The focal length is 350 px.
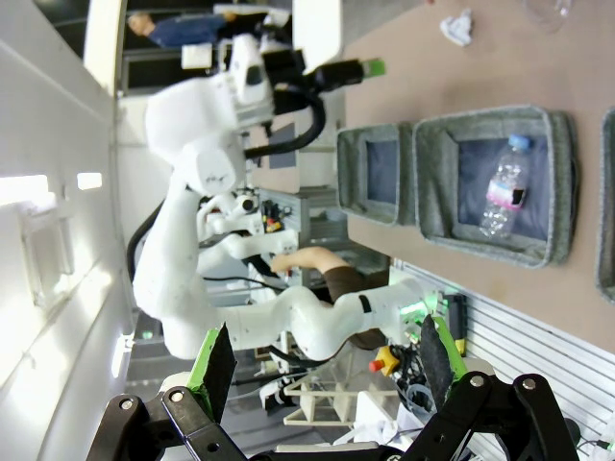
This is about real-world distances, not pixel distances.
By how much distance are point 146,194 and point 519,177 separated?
20.270 ft

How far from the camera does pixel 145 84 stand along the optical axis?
530.6cm

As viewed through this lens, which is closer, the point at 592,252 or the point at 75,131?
the point at 592,252

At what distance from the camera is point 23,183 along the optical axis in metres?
2.043

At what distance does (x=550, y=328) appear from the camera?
0.568m

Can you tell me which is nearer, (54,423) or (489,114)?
(489,114)

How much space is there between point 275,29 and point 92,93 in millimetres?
4821

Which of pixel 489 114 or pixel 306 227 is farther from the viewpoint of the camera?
pixel 306 227

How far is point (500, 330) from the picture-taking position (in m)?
0.711

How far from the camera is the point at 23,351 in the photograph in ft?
5.669

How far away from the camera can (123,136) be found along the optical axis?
5.373 m

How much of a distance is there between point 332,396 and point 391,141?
6.672ft

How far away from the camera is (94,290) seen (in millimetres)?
3625

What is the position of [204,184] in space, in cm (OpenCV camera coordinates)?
(-14.8, -8.1, 49.4)

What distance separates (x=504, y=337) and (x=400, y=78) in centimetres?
64.8

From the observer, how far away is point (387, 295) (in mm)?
966

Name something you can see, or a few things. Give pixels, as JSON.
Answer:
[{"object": "clear bottle", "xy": [504, 187]}]

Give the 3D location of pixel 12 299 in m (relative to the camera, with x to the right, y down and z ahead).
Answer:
(-1.940, 0.388, 1.715)
